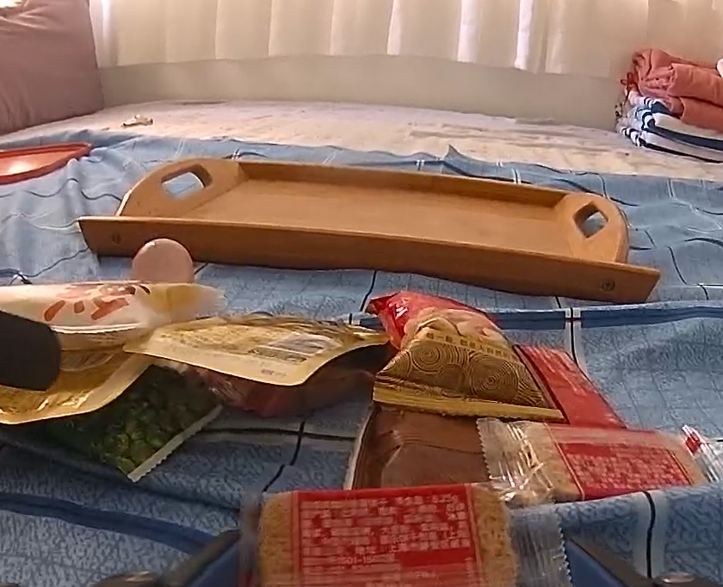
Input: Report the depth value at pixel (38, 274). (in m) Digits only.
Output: 0.368
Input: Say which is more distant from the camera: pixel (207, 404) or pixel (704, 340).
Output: pixel (704, 340)
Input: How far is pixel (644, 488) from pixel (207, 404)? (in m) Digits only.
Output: 0.146
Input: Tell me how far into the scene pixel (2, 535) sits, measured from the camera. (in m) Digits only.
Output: 0.159
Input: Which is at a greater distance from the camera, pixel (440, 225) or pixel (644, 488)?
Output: pixel (440, 225)
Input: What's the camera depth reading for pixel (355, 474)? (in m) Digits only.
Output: 0.179
